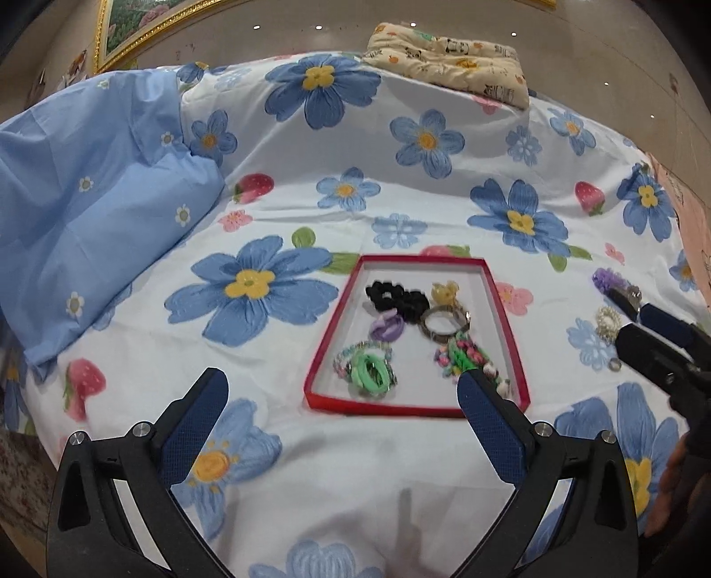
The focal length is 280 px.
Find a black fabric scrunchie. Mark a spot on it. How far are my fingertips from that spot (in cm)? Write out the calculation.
Where the fingertips would meet: at (342, 363), depth ~ 13.1 cm
Black fabric scrunchie: at (386, 295), depth ~ 37.6 cm
Forward = object depth - fingertip depth = 37.6 - 13.1 = 24.5 cm
Right of the fingertips ~ 6.1 cm
Down from the fingertips ~ -3.0 cm
Distance = sqrt(forward**2 + right**2 + down**2) = sqrt(24.5**2 + 6.1**2 + (-3.0)**2) = 25.4 cm
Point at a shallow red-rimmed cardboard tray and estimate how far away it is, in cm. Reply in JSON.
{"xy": [425, 274], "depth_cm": 43.4}
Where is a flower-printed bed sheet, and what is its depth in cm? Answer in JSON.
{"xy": [341, 159], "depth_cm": 59.2}
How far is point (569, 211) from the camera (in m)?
0.523
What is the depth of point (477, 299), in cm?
36.2
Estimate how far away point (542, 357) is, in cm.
26.0
